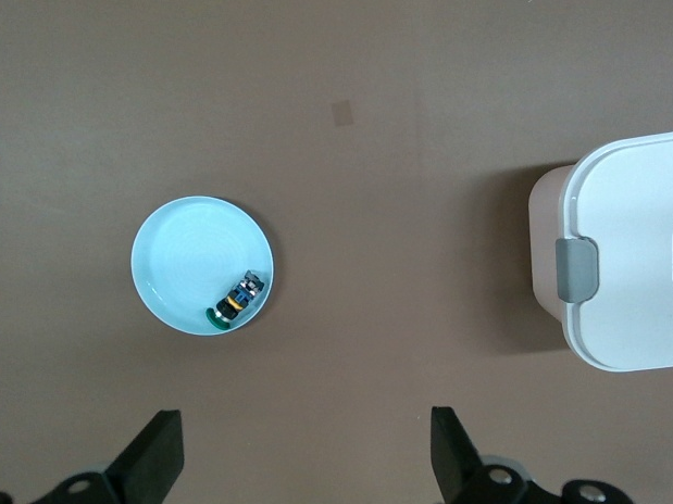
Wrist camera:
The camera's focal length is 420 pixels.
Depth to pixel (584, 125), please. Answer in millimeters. 536mm
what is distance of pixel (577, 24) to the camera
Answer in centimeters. 51.8cm
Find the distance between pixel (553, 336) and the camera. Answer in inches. 22.9in
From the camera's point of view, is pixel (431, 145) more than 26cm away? yes
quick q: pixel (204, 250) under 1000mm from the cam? yes
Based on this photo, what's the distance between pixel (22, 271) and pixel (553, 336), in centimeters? 73.5cm
